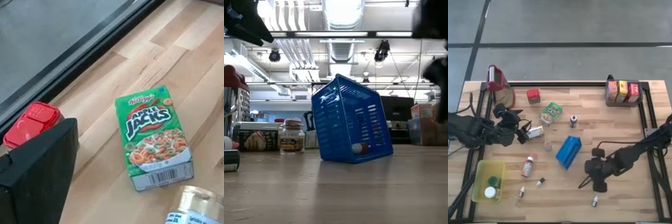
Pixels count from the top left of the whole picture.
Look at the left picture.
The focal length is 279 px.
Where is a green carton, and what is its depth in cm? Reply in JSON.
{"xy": [152, 111], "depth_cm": 35.7}
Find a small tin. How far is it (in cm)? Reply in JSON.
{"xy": [198, 213], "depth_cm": 24.6}
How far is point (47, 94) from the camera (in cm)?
45.7
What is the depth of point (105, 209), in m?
0.32
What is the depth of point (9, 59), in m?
2.09
